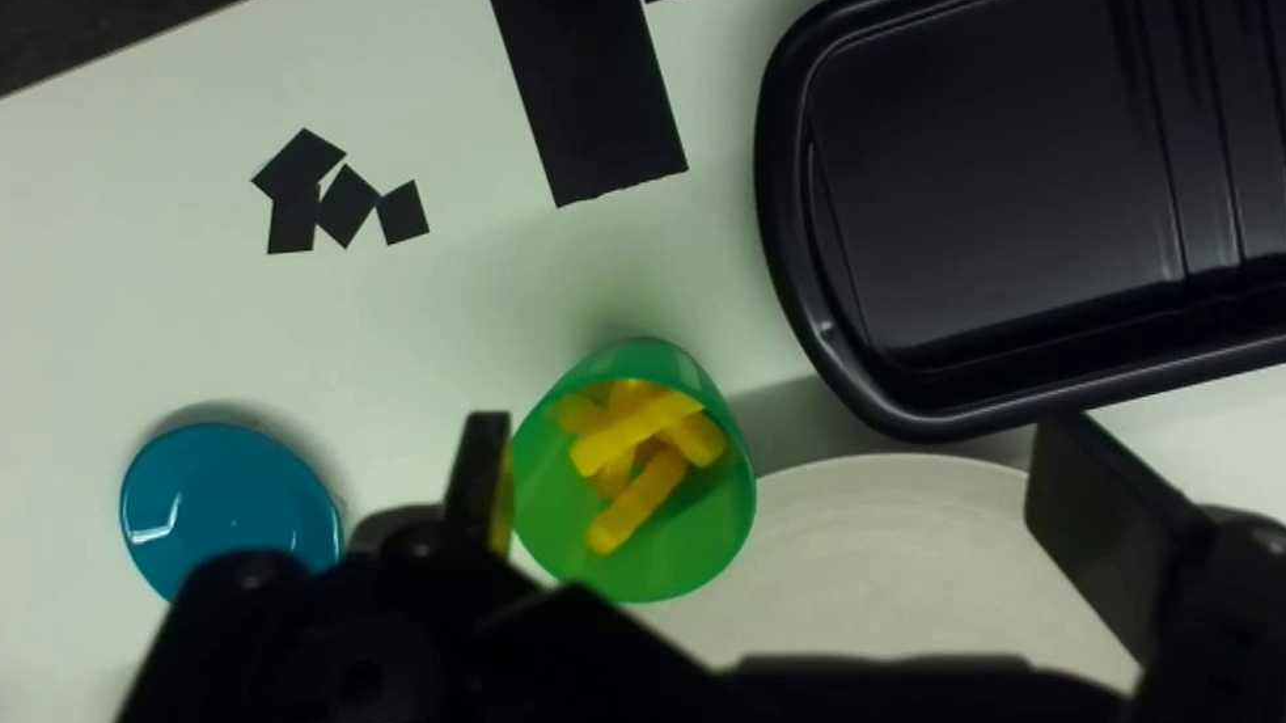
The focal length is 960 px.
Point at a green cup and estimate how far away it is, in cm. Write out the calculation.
Location: (684, 545)
Edges: (572, 369), (684, 593)
Size in the image = √((684 - 572)² + (593 - 369)²) = 250 px
Real size ≈ 7.8 cm
Depth = focal length · real size / size in the image = 960 · 7.8 / 250 = 30.0 cm
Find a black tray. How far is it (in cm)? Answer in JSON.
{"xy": [1084, 185], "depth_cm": 31.8}
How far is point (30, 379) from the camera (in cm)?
40.0
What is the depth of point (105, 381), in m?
0.396
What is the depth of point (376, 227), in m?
0.360
